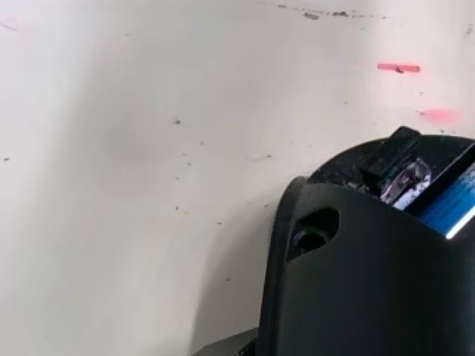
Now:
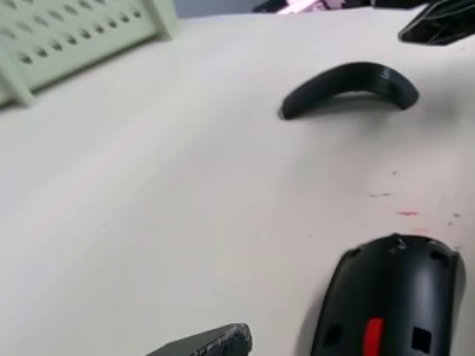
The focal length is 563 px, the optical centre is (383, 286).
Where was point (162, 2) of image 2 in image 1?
out of view
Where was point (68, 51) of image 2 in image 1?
out of view
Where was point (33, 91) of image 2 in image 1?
out of view
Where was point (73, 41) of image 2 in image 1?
out of view
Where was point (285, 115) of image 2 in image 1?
out of view
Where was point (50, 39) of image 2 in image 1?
out of view
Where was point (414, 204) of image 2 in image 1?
[411, 46]
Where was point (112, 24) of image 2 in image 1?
out of view
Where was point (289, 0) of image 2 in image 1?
out of view
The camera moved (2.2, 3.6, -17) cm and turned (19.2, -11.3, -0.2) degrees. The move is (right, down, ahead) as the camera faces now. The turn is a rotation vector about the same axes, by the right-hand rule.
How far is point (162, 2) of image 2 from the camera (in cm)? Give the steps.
Same point in image 1: out of view, so can't triangulate
Depth ≈ 67.2 cm
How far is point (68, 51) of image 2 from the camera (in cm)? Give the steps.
Same point in image 1: out of view, so can't triangulate
Depth ≈ 59.7 cm
